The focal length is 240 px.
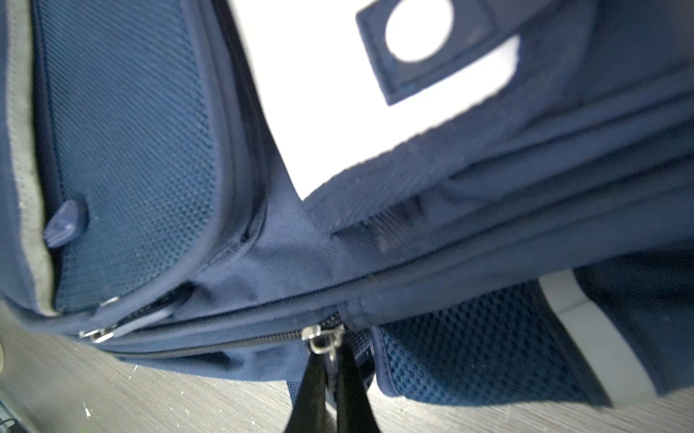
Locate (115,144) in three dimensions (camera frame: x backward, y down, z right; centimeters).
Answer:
(-9.1, -2.5, -8.3)

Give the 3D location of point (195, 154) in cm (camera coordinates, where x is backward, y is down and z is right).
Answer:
(-7.2, -1.8, -4.2)

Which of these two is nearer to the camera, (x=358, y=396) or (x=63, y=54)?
(x=358, y=396)

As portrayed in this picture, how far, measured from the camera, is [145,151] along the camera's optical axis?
3.24 inches

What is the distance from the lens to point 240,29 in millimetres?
73

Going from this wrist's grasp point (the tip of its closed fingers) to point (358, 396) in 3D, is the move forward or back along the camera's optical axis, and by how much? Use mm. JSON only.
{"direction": "back", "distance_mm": 27}

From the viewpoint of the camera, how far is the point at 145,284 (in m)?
0.083

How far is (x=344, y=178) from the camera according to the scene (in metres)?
0.068

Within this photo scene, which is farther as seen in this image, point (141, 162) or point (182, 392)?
point (182, 392)

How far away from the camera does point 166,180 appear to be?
3.06 inches

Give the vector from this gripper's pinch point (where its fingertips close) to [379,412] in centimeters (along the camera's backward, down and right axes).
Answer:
(-7.0, 7.3, 2.8)

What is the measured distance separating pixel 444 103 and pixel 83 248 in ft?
0.472

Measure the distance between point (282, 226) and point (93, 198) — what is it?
0.278 feet

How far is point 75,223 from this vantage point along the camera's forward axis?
10.1 centimetres

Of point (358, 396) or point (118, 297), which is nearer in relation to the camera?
point (358, 396)

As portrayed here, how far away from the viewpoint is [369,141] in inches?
2.54

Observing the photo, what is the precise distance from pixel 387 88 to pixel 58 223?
141 millimetres

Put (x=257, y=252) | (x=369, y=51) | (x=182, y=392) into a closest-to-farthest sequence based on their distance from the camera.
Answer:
(x=369, y=51) → (x=257, y=252) → (x=182, y=392)

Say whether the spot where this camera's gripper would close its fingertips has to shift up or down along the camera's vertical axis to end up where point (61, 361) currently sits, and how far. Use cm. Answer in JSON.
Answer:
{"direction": "down", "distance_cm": 12.9}

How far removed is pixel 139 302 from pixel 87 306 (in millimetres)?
36

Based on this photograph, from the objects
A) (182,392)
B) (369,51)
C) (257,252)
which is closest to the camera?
(369,51)

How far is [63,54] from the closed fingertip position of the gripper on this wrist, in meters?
0.163

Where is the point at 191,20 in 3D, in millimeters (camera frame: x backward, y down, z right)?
(-70, -53, -42)

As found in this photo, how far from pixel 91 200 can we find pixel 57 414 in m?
0.458

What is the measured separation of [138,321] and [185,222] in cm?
5.2

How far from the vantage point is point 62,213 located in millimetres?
103

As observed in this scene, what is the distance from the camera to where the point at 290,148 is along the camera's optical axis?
7.2cm
